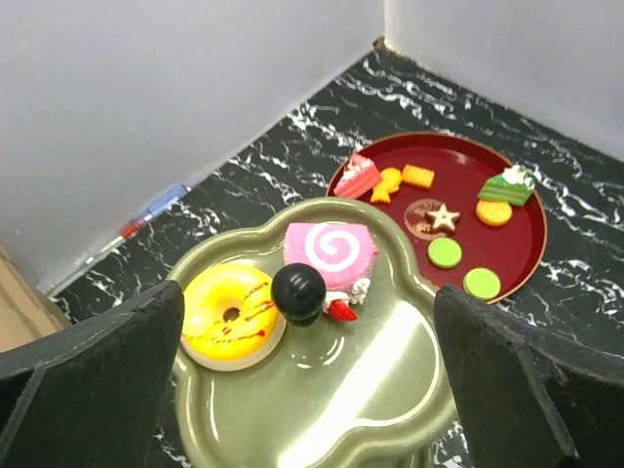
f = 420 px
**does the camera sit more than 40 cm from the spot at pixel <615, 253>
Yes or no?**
yes

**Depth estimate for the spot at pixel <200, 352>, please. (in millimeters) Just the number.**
248

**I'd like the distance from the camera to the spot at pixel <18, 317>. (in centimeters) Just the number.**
33.6

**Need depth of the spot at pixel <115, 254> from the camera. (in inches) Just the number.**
24.0

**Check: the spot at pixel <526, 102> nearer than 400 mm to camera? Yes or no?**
no

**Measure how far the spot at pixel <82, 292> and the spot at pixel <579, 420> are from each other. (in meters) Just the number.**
0.628

